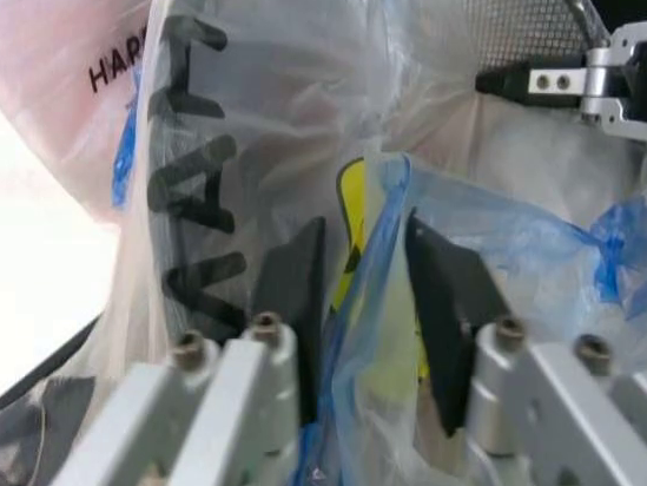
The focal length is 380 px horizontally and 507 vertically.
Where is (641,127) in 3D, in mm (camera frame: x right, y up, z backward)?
(145, 39, -168)

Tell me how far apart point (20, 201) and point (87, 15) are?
0.159 metres

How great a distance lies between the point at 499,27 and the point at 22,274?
44.3cm

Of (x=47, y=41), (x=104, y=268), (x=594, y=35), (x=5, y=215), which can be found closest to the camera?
(x=594, y=35)

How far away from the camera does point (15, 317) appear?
40.0 cm

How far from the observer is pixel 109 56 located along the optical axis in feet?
0.933

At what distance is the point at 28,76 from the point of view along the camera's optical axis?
0.250 m

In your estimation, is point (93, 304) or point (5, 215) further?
point (93, 304)

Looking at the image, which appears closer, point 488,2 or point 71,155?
point 488,2

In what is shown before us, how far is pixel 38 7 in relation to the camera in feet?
0.793

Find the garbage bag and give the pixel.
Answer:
[371, 255]

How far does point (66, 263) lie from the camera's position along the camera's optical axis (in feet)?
1.334

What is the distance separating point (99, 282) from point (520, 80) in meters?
0.452

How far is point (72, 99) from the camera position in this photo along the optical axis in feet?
0.901

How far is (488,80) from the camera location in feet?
0.762

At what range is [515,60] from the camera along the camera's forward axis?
8.70 inches

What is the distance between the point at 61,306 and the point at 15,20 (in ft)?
0.886

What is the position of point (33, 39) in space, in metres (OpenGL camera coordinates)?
(-0.182, 0.096, -0.245)
